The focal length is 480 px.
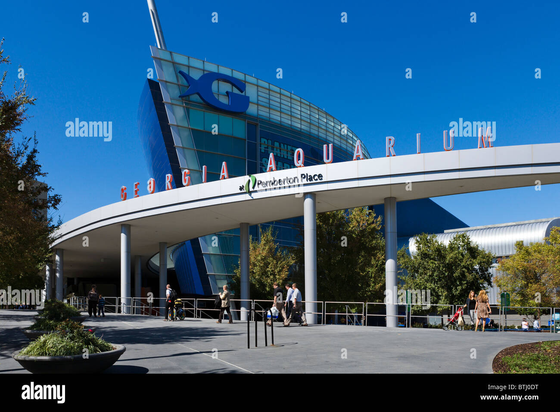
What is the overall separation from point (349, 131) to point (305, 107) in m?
11.3

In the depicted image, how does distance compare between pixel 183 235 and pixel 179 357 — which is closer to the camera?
pixel 179 357

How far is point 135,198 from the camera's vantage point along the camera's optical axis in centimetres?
2847

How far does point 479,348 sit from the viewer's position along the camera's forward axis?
12000 millimetres

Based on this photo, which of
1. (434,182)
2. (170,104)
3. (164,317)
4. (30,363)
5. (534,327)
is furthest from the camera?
(170,104)

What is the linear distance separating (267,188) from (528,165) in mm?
11327

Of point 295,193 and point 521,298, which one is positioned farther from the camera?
point 521,298

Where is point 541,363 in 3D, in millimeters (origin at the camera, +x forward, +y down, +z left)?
(9406, 3094, -5143)

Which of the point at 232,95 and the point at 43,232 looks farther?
the point at 232,95

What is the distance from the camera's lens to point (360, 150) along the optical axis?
2334 centimetres

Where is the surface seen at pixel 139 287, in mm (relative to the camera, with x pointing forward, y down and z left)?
(40969, 6987, 12039)

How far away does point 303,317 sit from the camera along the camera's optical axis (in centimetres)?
2086

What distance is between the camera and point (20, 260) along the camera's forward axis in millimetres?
19219

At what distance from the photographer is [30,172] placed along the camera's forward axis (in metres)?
21.2

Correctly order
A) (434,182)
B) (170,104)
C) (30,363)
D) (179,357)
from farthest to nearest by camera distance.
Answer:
1. (170,104)
2. (434,182)
3. (179,357)
4. (30,363)

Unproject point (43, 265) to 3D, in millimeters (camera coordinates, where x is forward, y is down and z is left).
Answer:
(39250, 4857, 19376)

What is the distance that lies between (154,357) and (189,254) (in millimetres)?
33297

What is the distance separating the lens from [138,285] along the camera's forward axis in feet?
136

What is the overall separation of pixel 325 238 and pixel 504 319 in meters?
12.2

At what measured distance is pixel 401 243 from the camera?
75.6 metres

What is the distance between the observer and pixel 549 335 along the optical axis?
16906 mm
